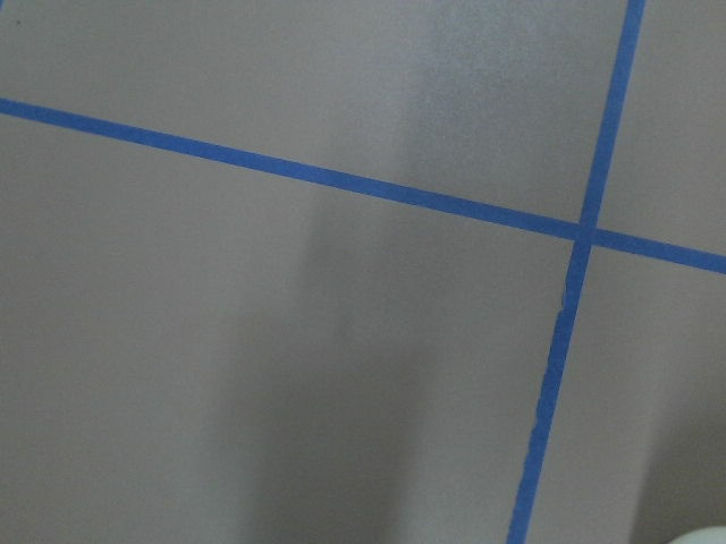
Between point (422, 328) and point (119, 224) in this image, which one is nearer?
point (422, 328)

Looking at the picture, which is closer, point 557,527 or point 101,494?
point 557,527

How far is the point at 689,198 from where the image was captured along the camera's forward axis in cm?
29.8

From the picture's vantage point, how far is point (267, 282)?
31.5cm

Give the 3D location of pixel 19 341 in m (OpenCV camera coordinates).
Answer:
(-0.214, 0.044, 0.324)

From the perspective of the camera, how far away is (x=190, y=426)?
1.021 feet

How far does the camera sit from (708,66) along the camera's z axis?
0.303m

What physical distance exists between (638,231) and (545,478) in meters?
0.149

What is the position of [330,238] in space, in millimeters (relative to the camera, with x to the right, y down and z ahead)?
(-20, -19, 314)

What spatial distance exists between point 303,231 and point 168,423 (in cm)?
14.0

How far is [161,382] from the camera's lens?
315mm

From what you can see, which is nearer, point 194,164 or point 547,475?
point 547,475

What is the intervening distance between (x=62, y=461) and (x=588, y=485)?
30.7 centimetres

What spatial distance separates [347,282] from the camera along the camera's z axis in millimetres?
310

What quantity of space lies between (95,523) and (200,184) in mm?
212

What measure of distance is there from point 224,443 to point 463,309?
0.161 meters

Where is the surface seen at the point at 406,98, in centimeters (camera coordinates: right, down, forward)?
(2.6, -10.4, 31.7)

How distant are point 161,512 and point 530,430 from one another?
0.219 meters

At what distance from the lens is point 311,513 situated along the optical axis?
0.988ft

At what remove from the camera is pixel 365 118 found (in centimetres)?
31.8

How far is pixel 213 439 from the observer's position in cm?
30.9
